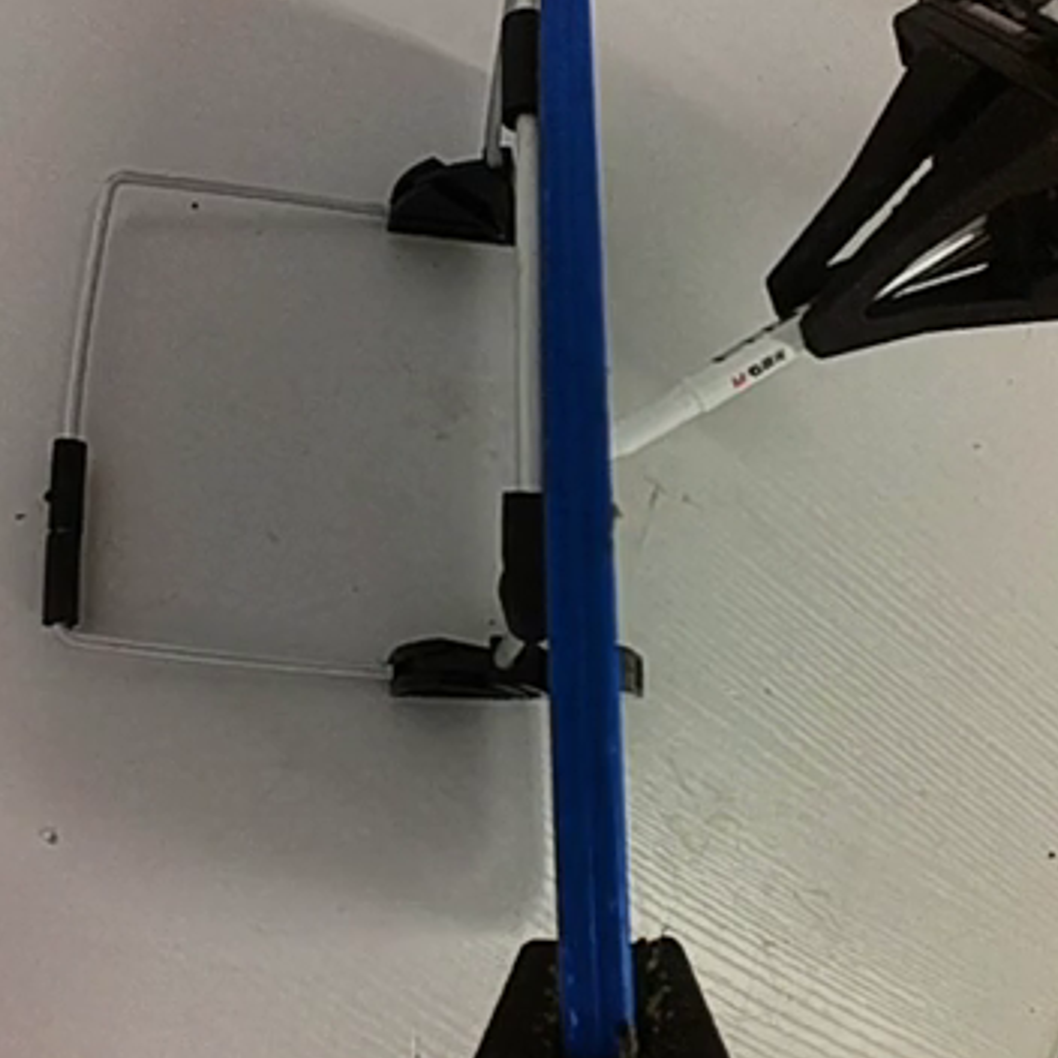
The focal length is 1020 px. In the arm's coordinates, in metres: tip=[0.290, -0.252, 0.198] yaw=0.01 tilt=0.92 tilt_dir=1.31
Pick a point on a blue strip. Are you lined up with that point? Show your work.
Blue strip: pixel (581, 563)
Spot straight below the gripper: (379, 911)
Error right in the picture ≈ -0.012 m, after correcting for the viewing angle (in raw pixels, the point is right of the landing spot)
Error up in the picture ≈ 0.035 m
Picture right, in the arm's axes = (cos(yaw), sin(yaw)) = (cos(0.01), sin(0.01)) = (1.000, 0.010)
Picture up, in the arm's axes = (-sin(yaw), cos(yaw)) = (-0.010, 1.000)
Move = error right × picture right + error up × picture up = -0.012 × (1.000, 0.010) + 0.035 × (-0.010, 1.000) = (-0.012, 0.035) m
Goal = tip + move = (0.290, -0.252) + (-0.012, 0.035) = (0.278, -0.217) m
Distance to move = √((-0.012)² + 0.035²) = 0.037 m
Lined up (within 0.02 m)? 0.037 ≥ 0.02, so no
